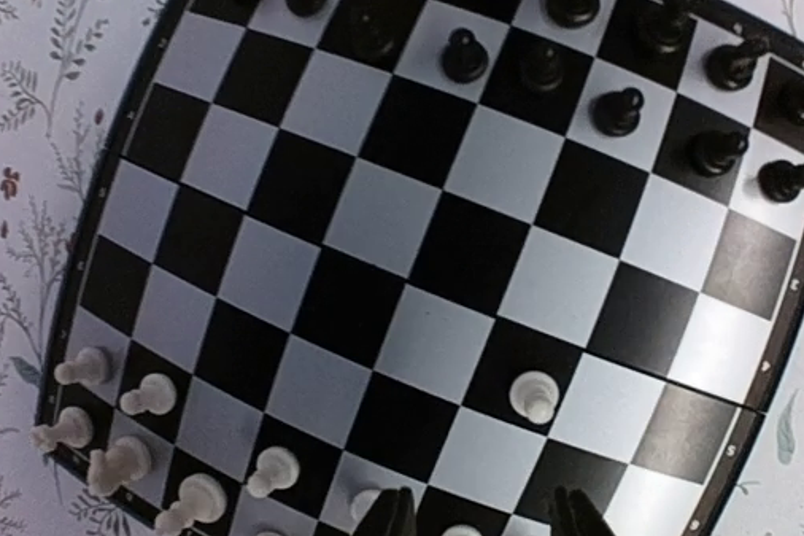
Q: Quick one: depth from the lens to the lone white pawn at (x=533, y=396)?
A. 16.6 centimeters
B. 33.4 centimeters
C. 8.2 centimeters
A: A.
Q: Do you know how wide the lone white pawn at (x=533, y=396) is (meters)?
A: 0.016 meters
